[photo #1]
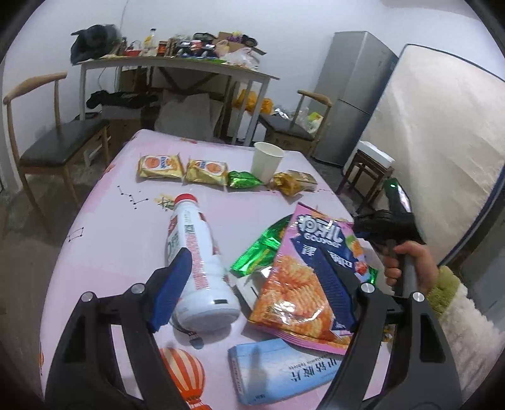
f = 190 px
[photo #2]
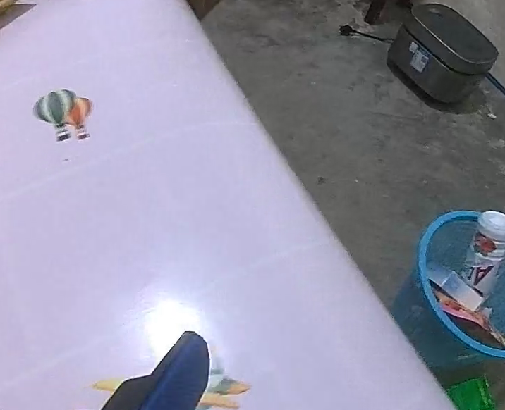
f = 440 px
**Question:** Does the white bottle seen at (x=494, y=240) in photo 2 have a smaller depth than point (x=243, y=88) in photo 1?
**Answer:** Yes.

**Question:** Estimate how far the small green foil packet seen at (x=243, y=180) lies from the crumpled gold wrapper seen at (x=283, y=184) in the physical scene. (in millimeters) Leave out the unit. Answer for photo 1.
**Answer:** 101

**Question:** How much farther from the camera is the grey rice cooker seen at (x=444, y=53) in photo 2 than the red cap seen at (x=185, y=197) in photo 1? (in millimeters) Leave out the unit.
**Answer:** 740

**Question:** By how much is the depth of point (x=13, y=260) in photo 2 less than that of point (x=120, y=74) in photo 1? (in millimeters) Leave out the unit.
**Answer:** 867

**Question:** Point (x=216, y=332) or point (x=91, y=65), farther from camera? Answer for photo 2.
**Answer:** point (x=91, y=65)

